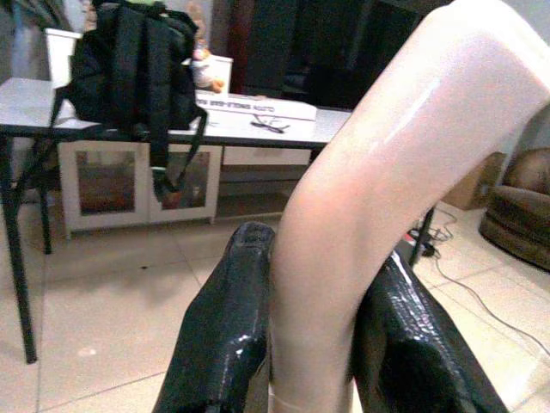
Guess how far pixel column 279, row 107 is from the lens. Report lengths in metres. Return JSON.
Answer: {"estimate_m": 1.162}
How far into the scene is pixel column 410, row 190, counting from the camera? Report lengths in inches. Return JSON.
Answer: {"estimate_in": 2.4}
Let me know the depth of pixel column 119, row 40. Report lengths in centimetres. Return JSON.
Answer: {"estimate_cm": 58.6}
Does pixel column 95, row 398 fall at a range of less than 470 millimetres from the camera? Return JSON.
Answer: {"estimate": false}
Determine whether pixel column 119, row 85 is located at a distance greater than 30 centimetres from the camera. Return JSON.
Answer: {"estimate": true}
